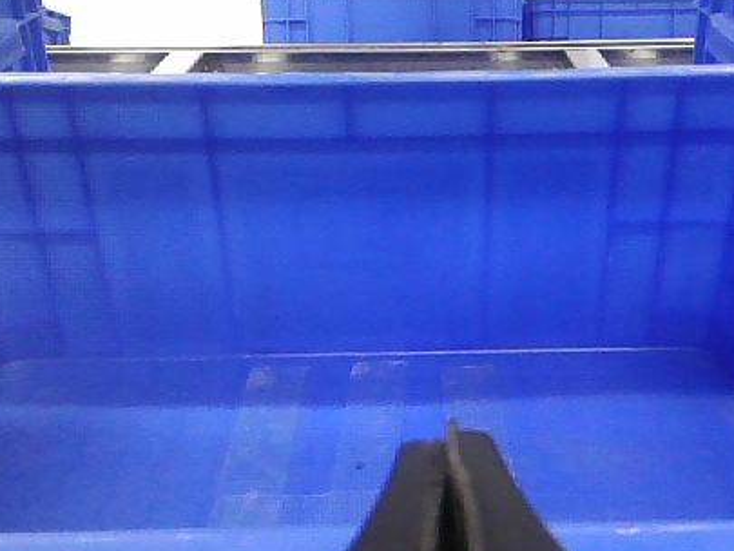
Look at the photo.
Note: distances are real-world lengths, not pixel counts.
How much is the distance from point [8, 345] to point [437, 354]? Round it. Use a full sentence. In the real scene, point [8, 345] and point [437, 354] are separated by 23 cm, point to point.
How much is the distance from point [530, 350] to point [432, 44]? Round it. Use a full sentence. In the real scene, point [530, 350] and point [432, 44] are separated by 57 cm, point to point.
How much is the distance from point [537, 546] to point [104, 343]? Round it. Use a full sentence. In the real scene, point [537, 546] and point [104, 343] are separated by 43 cm, point to point.
